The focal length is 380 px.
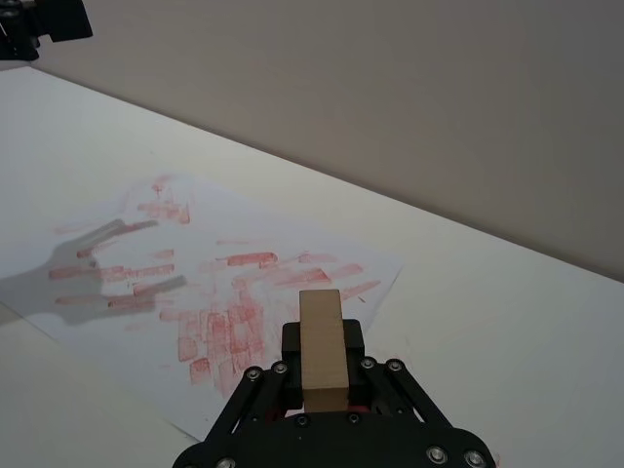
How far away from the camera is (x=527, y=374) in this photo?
0.256 metres

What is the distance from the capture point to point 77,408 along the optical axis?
0.720 feet

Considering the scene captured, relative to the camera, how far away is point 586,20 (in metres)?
0.285

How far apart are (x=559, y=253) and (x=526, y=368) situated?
162 millimetres

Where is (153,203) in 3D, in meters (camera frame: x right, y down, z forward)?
(-0.159, -0.031, 0.380)

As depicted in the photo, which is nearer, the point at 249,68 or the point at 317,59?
the point at 317,59

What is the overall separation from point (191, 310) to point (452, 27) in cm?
31.9

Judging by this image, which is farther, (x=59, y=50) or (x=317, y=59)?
(x=59, y=50)

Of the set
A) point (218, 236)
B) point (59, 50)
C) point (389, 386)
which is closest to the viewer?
point (389, 386)

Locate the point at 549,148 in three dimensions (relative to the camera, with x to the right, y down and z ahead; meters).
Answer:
(0.207, -0.075, 0.334)

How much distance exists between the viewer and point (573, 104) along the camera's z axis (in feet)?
1.023

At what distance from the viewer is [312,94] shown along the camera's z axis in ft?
1.384

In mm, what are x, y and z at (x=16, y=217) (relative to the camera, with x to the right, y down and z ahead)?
(-275, -15, 350)

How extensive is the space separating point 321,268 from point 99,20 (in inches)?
19.57

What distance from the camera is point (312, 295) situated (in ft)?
0.533

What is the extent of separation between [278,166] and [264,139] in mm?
50

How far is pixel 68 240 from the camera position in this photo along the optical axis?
1.083 ft

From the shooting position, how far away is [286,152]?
47.4cm

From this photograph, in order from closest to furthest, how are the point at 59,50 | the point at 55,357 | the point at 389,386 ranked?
the point at 389,386 → the point at 55,357 → the point at 59,50

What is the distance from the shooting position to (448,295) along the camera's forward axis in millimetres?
308

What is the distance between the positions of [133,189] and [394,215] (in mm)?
271

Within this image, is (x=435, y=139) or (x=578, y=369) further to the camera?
(x=435, y=139)

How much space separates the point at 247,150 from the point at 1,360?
1.064 ft
